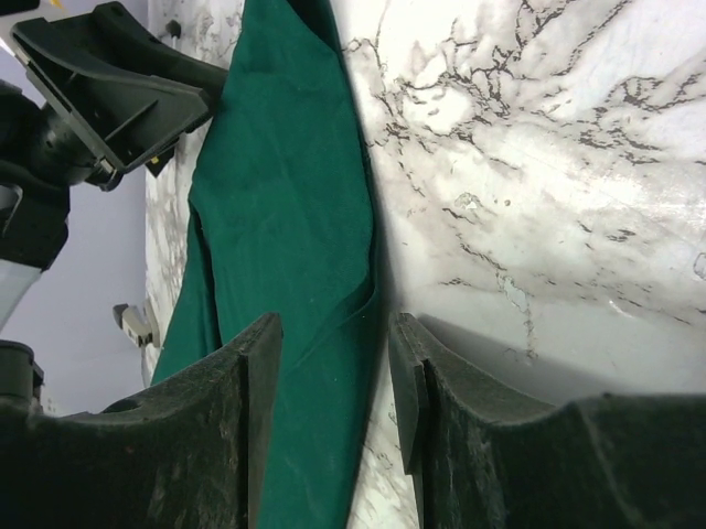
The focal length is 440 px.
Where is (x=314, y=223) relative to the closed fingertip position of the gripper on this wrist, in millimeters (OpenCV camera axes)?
(-12, -39, 54)

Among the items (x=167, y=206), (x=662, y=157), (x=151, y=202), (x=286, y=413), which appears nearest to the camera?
(x=662, y=157)

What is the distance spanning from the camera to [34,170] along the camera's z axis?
13.70 inches

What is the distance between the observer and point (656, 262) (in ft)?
0.280

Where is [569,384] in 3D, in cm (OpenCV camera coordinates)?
(5.1, 2.8, 10.2)

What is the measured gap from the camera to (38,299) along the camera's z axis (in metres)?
0.805

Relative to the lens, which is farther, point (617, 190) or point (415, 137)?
point (415, 137)

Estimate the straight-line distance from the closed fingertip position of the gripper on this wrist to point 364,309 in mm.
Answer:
20

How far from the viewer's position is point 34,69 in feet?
0.902

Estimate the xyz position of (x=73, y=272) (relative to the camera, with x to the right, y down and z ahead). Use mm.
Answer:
(-535, 12, 816)

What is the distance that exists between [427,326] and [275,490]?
0.566ft

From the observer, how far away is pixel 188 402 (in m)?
0.073

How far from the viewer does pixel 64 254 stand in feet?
2.606

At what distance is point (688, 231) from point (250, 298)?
25.0cm

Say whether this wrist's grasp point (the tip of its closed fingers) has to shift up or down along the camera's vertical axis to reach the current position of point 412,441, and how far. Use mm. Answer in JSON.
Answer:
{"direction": "down", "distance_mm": 21}

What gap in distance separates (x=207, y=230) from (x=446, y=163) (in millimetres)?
269

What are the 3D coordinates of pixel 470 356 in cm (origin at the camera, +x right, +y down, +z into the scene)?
(3.4, 2.7, 12.9)

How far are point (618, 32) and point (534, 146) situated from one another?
2.8 cm

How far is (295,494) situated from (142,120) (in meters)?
0.246

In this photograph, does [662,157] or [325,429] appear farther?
[325,429]

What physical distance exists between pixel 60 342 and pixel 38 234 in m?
0.613

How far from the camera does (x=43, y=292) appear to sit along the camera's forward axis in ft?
2.643

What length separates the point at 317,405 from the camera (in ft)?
0.674

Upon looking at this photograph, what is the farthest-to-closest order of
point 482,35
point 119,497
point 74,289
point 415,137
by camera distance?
point 74,289 > point 415,137 > point 482,35 > point 119,497

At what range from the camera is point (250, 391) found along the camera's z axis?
9.6cm

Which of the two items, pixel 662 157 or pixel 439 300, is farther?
pixel 439 300

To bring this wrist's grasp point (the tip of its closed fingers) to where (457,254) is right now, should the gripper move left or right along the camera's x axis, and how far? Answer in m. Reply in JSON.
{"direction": "right", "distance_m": 0.038}
